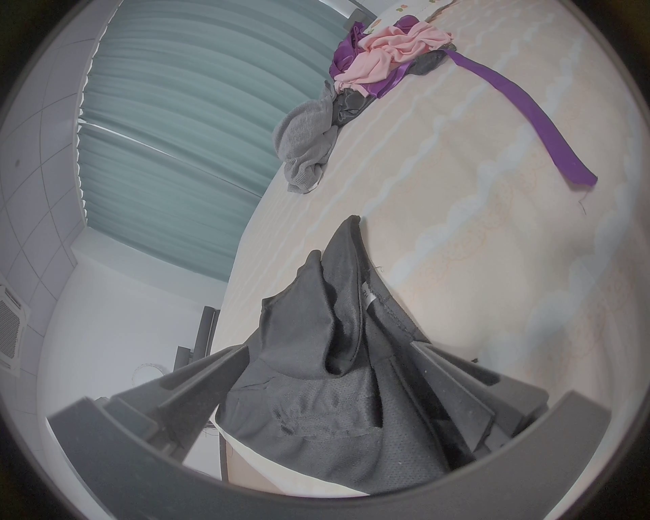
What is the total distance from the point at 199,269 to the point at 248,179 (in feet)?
5.53

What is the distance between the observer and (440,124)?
0.12 metres

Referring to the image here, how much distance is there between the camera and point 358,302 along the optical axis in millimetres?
122

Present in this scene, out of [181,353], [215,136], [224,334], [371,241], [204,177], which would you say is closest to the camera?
[371,241]

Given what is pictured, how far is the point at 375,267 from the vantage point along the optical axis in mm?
139

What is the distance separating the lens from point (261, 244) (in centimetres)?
55.6

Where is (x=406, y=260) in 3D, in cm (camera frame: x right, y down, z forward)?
(5.8, 0.0, 11.7)

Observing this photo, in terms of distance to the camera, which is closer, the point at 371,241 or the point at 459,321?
the point at 459,321

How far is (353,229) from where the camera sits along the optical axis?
0.16 metres

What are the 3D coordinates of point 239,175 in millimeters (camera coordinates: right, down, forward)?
(-786, -787, 1442)

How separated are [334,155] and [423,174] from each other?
0.24 meters

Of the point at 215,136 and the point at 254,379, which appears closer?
the point at 254,379

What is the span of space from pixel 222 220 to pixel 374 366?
2119mm

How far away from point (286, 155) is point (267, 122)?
50.66 inches

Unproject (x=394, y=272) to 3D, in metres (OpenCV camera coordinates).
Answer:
(0.051, 0.009, 0.123)

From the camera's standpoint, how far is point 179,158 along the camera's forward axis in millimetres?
1181

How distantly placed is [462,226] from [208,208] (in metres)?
2.11

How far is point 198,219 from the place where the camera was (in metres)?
1.72

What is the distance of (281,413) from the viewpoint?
13.8 cm

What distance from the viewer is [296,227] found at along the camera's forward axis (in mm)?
330

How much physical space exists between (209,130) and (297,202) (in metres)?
1.48

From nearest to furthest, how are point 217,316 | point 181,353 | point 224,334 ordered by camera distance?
point 224,334 → point 181,353 → point 217,316

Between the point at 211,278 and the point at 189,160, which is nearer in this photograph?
the point at 189,160
